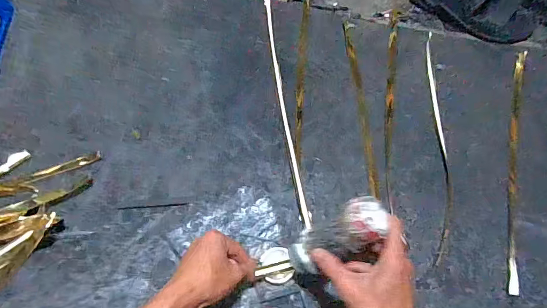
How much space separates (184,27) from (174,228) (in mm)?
367

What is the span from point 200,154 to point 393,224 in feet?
1.105

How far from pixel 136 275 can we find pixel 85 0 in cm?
50.4

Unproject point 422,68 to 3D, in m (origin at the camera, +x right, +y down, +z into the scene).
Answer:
(0.283, -0.162, 0.674)

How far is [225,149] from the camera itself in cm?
61.3

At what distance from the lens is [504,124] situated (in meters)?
0.622

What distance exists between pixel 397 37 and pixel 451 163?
27.8cm

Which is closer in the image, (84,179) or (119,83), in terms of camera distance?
(84,179)

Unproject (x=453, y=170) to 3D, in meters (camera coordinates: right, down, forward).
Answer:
(0.305, 0.027, 0.601)

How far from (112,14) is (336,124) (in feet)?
1.492

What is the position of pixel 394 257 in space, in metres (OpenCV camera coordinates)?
(0.132, 0.113, 0.390)

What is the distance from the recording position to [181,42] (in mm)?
662

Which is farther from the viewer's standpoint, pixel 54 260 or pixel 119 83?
pixel 119 83

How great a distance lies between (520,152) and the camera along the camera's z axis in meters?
0.617

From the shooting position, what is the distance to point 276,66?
663 millimetres

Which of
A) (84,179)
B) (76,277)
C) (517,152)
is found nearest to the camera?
(76,277)

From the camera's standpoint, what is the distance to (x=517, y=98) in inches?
25.22

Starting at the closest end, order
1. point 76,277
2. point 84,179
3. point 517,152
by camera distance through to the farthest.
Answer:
point 76,277 < point 84,179 < point 517,152

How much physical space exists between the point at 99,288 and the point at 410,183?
0.497 metres

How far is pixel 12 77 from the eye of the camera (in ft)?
1.972

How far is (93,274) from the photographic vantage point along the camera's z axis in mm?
505

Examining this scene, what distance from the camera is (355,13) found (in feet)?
2.487

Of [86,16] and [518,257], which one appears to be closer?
[518,257]
